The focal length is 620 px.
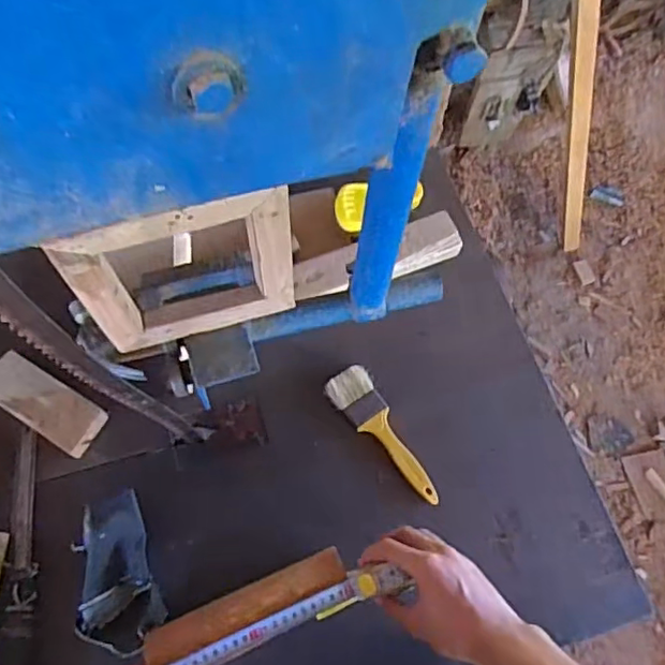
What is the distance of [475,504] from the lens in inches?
27.23

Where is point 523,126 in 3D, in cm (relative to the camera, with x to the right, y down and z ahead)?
(57.0, -61.5, 184.2)

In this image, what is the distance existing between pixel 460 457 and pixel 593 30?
36.47 inches

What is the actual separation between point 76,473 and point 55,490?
0.092 feet

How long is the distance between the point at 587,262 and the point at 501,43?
2.060ft

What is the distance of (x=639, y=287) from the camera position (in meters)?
1.719

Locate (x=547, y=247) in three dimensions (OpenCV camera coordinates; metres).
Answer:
(0.603, -0.239, 1.735)

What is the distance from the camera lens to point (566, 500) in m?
0.692

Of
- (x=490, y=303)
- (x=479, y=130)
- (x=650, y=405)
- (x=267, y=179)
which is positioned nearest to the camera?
(x=267, y=179)

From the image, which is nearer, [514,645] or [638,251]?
[514,645]

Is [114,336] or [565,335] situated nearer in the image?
[114,336]

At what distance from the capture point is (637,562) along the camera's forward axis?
1.400 meters

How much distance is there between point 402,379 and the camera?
0.740m

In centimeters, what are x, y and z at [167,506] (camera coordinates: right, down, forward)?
(-17.7, 18.7, 66.5)

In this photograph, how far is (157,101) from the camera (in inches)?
7.89

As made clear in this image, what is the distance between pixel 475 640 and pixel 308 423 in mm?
295

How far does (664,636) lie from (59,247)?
58.50 inches

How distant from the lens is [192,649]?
582mm

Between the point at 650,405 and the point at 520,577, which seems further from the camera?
the point at 650,405

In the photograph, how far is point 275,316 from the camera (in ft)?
1.663

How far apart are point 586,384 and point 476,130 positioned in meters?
0.751

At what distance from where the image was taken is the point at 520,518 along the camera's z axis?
2.254ft

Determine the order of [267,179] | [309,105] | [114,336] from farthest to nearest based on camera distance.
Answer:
[114,336] > [267,179] > [309,105]
